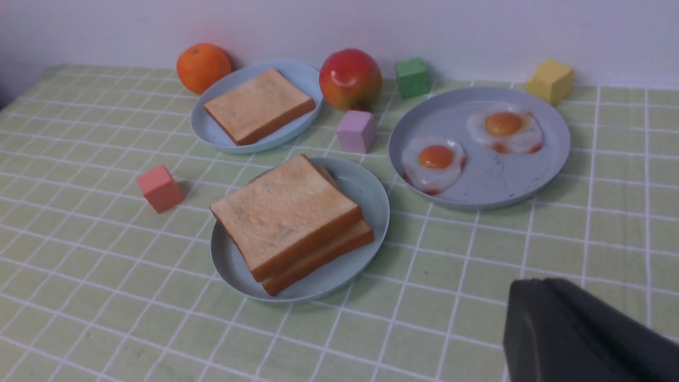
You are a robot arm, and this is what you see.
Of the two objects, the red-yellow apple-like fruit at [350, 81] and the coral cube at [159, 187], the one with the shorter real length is the coral cube.
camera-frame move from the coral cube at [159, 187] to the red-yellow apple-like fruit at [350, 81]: 21.6 centimeters to the right, 12.6 centimeters up and 2.3 centimeters forward
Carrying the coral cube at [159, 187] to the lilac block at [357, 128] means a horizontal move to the right in the frame.
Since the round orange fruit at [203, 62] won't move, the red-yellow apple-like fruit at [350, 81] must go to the left in the image to meet it.
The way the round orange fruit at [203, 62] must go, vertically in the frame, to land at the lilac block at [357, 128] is down.
